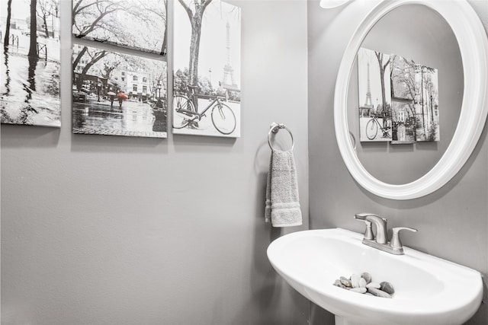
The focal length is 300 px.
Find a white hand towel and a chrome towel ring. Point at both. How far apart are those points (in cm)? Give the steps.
White hand towel: pixel (282, 191), depth ≈ 130.3 cm
Chrome towel ring: pixel (275, 130), depth ≈ 140.9 cm
Gap in the image plane ≈ 27.8 cm
Depth gap = 140.9 − 130.3 = 10.6 cm
Distance = √(gap in the image plane² + depth gap²) = √(27.8² + 10.6²) = 29.8 cm
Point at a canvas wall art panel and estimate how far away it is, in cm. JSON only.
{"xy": [118, 93], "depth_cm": 107.5}
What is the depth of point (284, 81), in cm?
143.1
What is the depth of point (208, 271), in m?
1.249
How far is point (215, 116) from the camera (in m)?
1.248
